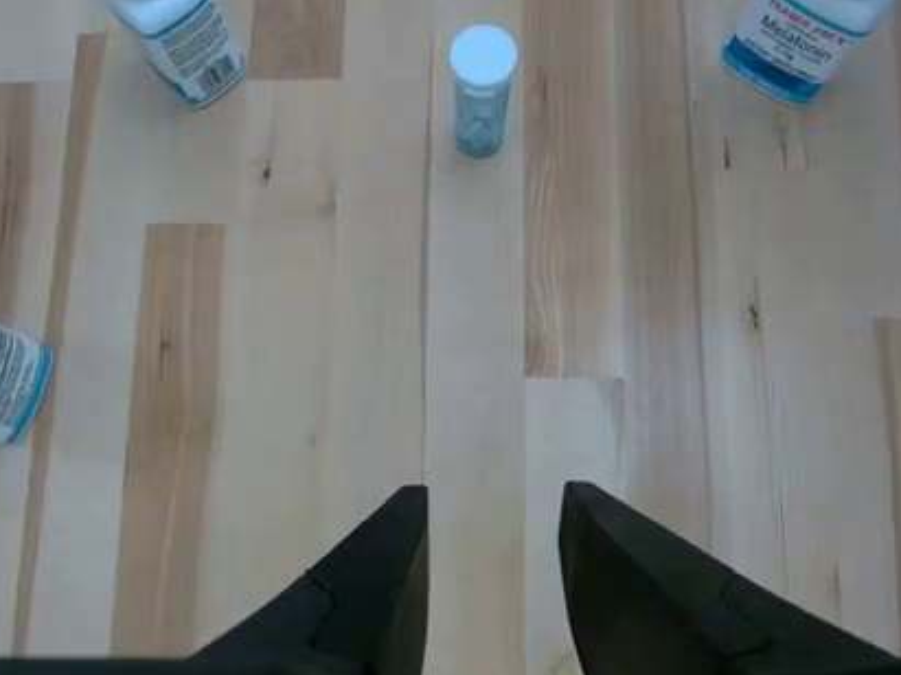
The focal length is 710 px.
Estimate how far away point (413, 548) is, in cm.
8.1
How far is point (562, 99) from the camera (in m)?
0.337
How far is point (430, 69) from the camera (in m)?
0.343
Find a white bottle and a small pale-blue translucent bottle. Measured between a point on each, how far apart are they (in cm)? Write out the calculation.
White bottle: pixel (180, 27), depth ≈ 29.4 cm
Small pale-blue translucent bottle: pixel (481, 49), depth ≈ 27.5 cm
Gap in the image plane ≈ 12.5 cm
Depth gap = 29.4 - 27.5 = 1.9 cm
Total distance = √(gap in the image plane² + depth gap²) = √(12.5² + 1.9²) = 12.6 cm
